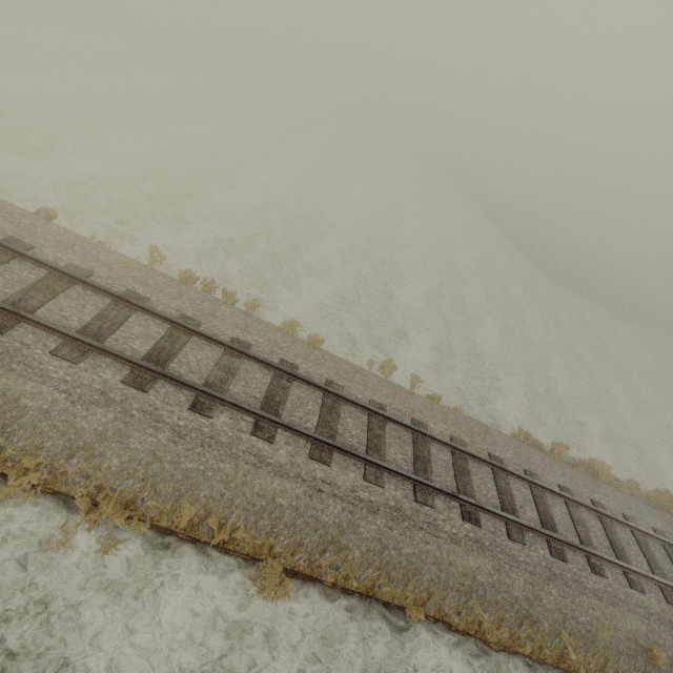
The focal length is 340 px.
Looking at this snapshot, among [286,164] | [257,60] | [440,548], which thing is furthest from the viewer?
[257,60]

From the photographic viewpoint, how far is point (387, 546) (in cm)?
724

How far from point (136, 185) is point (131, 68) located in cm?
1621

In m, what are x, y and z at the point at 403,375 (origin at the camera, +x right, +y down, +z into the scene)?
(2.55, 1.50, 12.83)

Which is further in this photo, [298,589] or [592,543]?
[592,543]

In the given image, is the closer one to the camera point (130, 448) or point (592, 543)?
point (130, 448)

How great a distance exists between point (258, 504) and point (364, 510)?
2.42 meters

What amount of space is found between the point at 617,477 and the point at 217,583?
52.6 feet

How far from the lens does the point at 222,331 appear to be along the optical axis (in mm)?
9062

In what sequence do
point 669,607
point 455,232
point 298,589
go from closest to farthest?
point 298,589 → point 669,607 → point 455,232

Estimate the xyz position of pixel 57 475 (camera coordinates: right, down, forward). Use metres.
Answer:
(-4.86, 2.43, 5.86)

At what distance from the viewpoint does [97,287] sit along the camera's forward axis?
8.00 meters

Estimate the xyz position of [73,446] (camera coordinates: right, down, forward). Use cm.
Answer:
(-466, 194, 595)

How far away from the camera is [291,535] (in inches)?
261

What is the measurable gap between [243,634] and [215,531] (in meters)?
1.78

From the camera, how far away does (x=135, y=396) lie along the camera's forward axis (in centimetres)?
684

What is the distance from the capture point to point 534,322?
23750mm

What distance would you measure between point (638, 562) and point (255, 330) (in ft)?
44.6

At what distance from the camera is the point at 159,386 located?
284 inches

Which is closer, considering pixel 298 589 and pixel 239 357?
pixel 298 589

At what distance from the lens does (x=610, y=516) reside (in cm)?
1082

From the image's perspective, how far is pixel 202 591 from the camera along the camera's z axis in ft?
19.8
